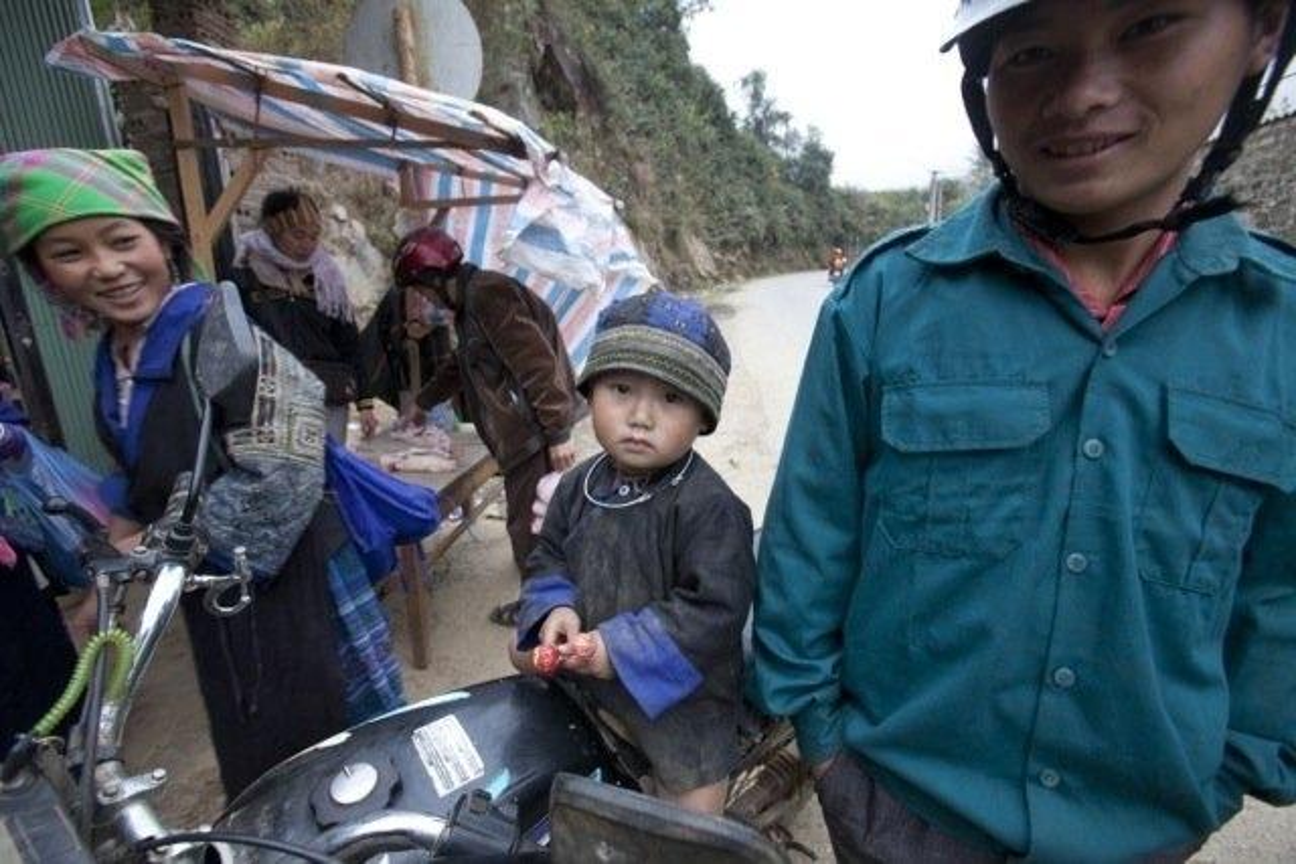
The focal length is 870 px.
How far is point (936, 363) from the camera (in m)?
0.754
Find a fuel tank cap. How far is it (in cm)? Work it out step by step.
Location: (353, 788)
Endpoints: (312, 810), (393, 765)
Span in the image = √((393 - 312)² + (810 - 765)²) = 93 px
Real span ≈ 8.8 cm
Depth = focal length × real span / span in the image = 870 × 8.8 / 93 = 82.3 cm
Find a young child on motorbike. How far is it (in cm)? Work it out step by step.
Location: (651, 551)
Endpoints: (642, 296), (659, 794)
Span in the image = √((659 - 642)² + (794 - 296)²) = 498 px
Real span ≈ 55.1 cm
Depth = focal length × real span / span in the image = 870 × 55.1 / 498 = 96.3 cm
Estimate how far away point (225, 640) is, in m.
1.098
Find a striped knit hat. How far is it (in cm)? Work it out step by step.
Location: (663, 349)
Endpoints: (598, 324), (727, 373)
Span in the image = √((727 - 598)² + (373 - 324)²) = 138 px
Real span ≈ 15.3 cm
Depth = focal length × real span / span in the image = 870 × 15.3 / 138 = 96.5 cm
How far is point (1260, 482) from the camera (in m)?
0.688
